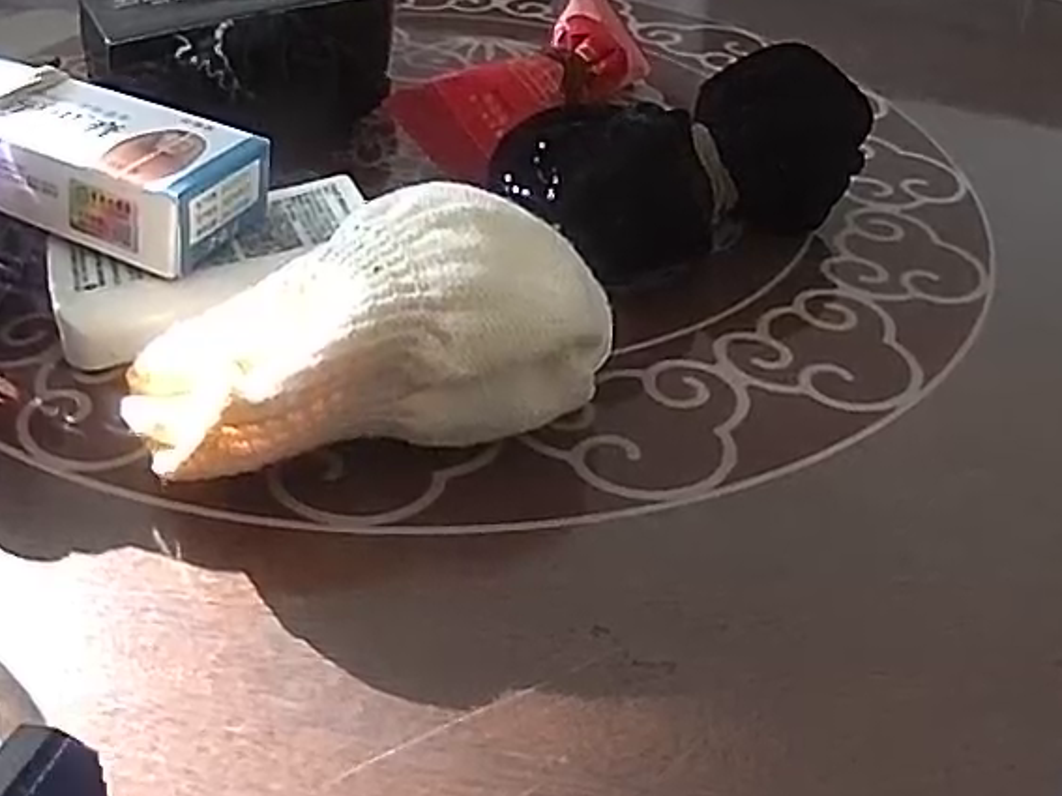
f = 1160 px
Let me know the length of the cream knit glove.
9.9 centimetres
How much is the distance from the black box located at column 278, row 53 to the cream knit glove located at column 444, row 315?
15.2 centimetres
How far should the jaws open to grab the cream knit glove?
4.6 centimetres
